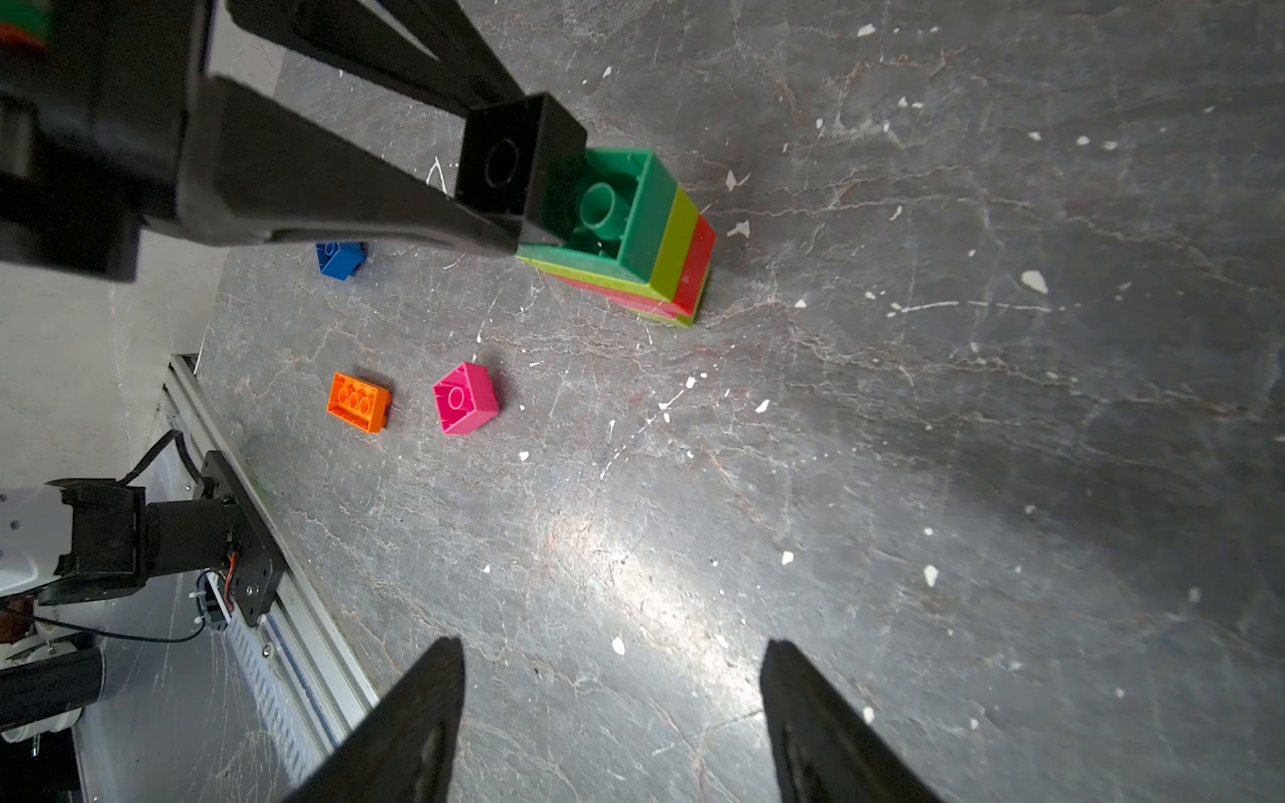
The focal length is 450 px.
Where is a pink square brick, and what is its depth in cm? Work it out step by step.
Pixel: (466, 394)
Edge pixels: (456, 368), (473, 429)
Size in the image = sqrt((473 - 456)^2 + (429 - 368)^2) = 63 px
True size: about 3.8 cm
Distance from the camera = focal length * true size / size in the image = 450 * 3.8 / 63 = 27.1 cm
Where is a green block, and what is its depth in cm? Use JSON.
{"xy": [658, 288], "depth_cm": 16.4}
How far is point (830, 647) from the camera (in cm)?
18.3
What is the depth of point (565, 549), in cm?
25.4
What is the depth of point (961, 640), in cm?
16.3
